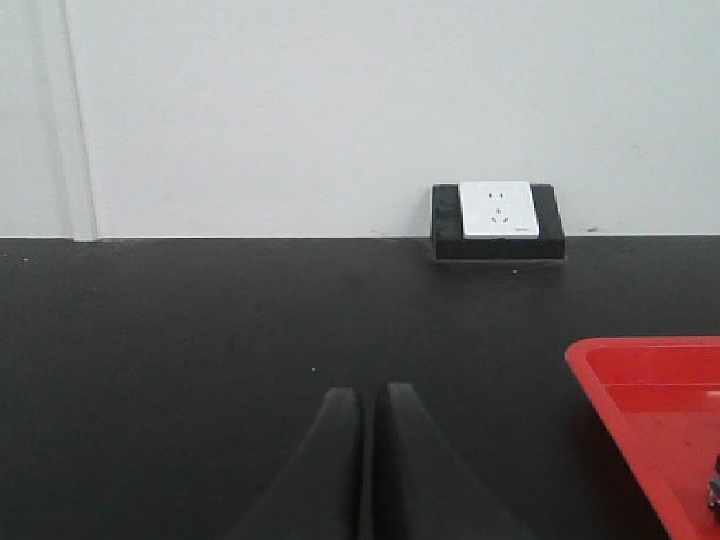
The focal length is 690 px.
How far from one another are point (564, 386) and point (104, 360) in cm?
36.5

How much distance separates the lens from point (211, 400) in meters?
0.512

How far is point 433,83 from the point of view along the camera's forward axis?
0.820m

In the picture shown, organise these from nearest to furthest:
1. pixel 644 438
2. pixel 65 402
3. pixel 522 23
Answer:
pixel 644 438
pixel 65 402
pixel 522 23

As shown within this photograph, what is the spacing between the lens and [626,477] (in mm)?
415

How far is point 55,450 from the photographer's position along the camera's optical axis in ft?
1.493

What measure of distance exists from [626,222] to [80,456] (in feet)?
2.260

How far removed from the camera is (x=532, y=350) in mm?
576

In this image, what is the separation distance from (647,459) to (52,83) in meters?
0.756

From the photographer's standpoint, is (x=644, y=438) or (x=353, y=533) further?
(x=644, y=438)

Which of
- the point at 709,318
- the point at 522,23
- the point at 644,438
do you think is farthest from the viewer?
the point at 522,23

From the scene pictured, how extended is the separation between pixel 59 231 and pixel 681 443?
29.79 inches

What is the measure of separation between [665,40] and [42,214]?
78.1 centimetres

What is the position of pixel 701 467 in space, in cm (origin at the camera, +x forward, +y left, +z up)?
(42.2, -20.6, -11.9)

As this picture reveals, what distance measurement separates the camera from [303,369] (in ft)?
1.817

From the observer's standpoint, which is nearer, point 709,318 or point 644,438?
point 644,438

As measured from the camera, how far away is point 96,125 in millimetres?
847

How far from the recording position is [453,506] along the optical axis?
0.080 meters

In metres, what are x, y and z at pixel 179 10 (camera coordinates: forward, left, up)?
(0.797, 0.206, 0.296)

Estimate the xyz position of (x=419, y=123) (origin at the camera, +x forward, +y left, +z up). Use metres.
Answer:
(0.837, -0.073, 0.178)

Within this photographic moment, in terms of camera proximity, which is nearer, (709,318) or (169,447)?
(169,447)

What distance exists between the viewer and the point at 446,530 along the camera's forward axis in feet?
0.248

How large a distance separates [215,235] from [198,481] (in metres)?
0.508
